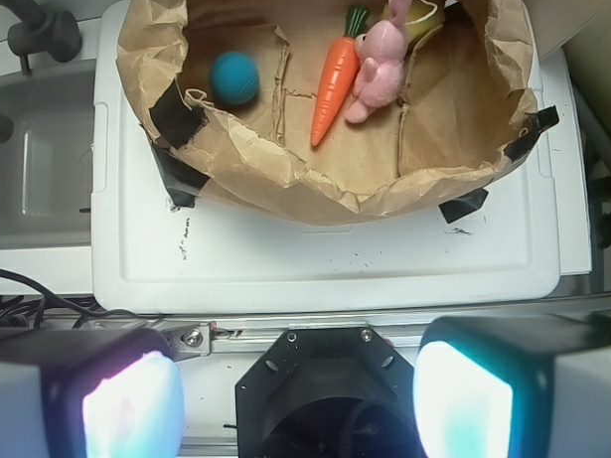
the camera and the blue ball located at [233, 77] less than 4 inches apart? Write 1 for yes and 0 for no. 0
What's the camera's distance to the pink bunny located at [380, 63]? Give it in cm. That's 25.1 centimetres.
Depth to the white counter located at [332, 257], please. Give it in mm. Maybe 281 millimetres.
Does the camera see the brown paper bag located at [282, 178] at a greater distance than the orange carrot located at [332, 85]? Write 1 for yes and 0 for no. 0
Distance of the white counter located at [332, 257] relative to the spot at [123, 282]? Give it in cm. approx 18.2 centimetres
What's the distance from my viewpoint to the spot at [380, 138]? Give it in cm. 29.2 centimetres or so.
